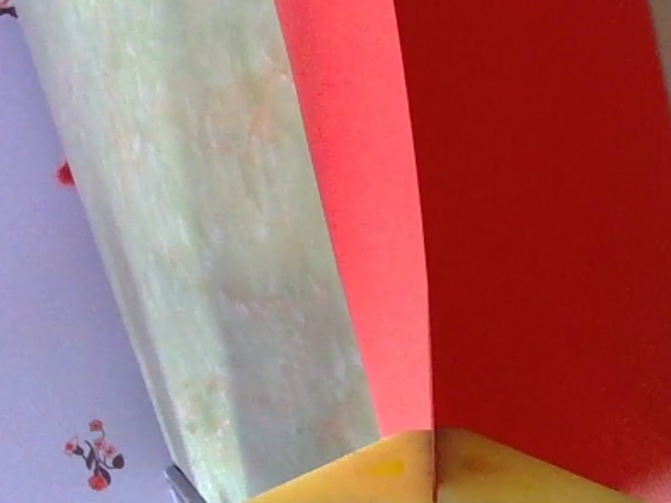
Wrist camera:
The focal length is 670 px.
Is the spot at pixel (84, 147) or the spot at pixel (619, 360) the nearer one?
The spot at pixel (619, 360).
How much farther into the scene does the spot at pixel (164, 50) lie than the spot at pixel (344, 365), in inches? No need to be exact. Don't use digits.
Two inches.
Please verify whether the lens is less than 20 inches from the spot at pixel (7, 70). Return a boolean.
False
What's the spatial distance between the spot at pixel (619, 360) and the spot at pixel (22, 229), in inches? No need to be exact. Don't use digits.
Twenty-seven inches.
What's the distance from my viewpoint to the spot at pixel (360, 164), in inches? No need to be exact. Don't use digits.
Six inches.
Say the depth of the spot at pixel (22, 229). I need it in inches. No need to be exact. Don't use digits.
Twenty-seven inches.
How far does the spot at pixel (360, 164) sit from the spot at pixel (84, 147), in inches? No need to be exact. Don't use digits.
Sixteen inches.
